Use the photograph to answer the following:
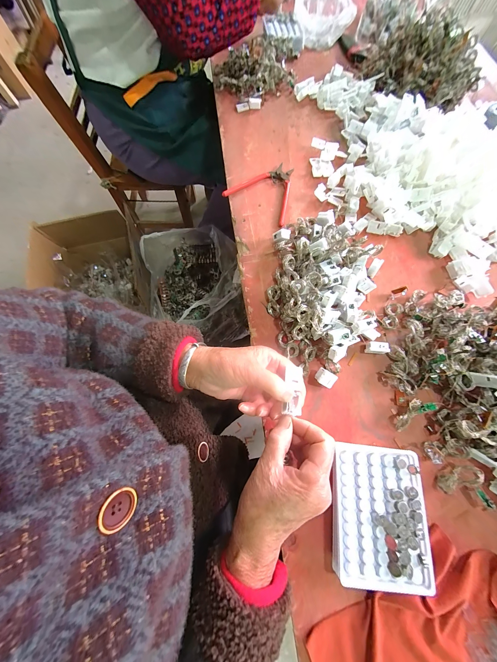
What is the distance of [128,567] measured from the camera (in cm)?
13.4

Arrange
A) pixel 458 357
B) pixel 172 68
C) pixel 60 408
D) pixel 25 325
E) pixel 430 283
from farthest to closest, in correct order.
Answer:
pixel 172 68, pixel 430 283, pixel 458 357, pixel 25 325, pixel 60 408

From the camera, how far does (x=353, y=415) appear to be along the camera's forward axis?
301mm

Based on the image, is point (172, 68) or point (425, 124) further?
point (172, 68)

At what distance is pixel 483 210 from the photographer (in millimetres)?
376

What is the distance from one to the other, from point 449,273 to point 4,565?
1.817ft

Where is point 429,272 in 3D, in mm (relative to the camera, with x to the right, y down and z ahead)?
(303, -99, 377)

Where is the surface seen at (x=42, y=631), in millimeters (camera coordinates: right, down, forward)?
(-99, 144, 108)

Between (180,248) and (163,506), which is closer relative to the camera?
(163,506)

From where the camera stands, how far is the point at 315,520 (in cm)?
26.6

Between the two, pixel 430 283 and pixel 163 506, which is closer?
pixel 163 506

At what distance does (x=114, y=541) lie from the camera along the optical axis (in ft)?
0.456

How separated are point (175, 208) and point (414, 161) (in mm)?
1015

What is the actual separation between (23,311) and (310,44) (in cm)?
99.0

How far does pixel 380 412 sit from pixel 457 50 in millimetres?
778

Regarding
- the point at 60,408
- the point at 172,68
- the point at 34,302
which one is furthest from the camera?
the point at 172,68

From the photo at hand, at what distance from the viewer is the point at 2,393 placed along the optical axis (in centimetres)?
13.3

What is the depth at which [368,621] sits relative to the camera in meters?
0.234

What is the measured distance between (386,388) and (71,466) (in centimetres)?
34.5

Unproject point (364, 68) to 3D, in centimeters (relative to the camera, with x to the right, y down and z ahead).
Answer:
(30.5, -69.0, 59.2)

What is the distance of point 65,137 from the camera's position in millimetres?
1366

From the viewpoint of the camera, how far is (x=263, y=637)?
6.93 inches

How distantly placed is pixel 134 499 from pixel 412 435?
32.2 cm
